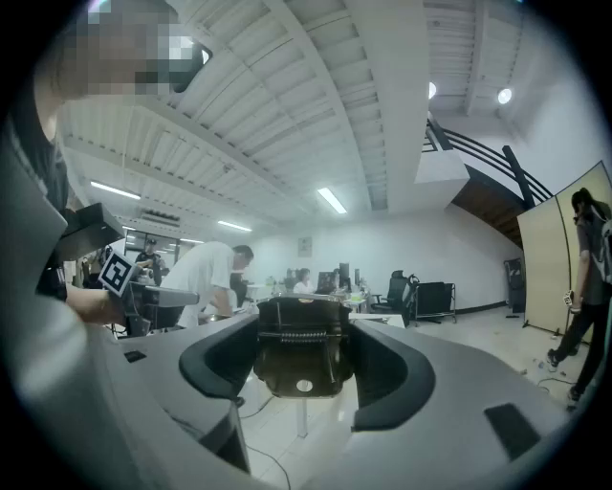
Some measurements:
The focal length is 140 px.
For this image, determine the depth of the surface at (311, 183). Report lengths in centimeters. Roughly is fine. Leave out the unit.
315
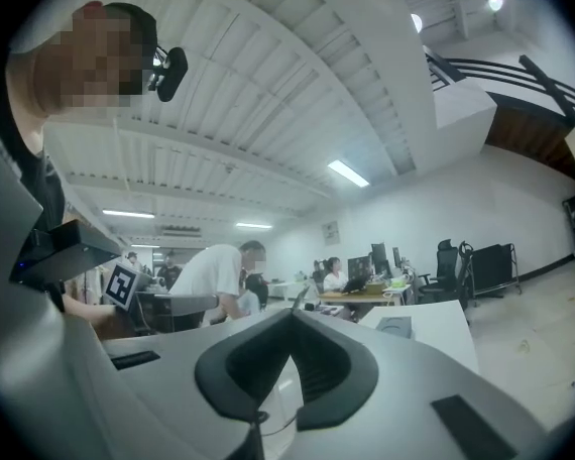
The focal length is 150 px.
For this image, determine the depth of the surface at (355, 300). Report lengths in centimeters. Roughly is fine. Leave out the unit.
159
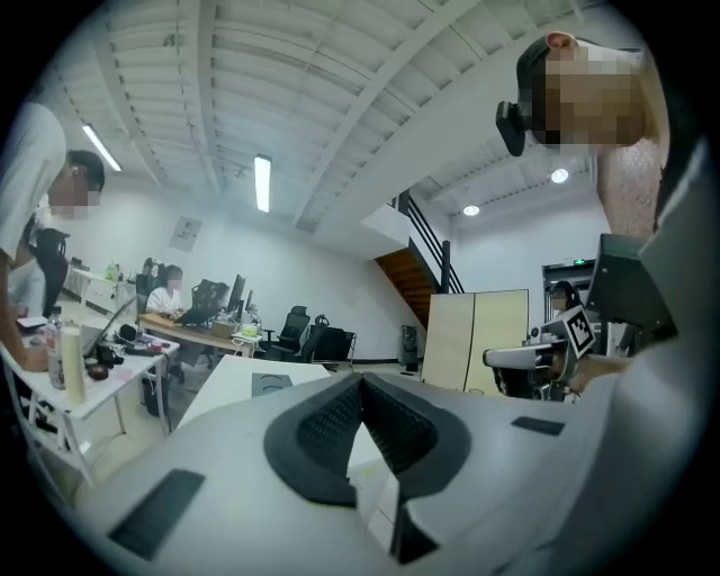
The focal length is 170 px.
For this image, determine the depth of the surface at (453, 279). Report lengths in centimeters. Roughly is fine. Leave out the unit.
463
